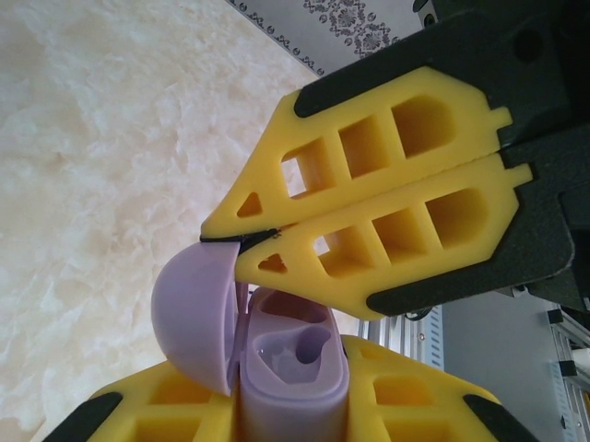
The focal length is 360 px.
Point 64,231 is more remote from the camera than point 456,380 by 9 inches.
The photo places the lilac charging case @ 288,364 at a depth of 3 inches.
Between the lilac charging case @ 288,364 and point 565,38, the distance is 3 inches.
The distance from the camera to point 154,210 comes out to 14 inches.
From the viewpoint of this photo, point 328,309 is 3 inches away.
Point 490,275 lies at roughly 3 inches from the camera.
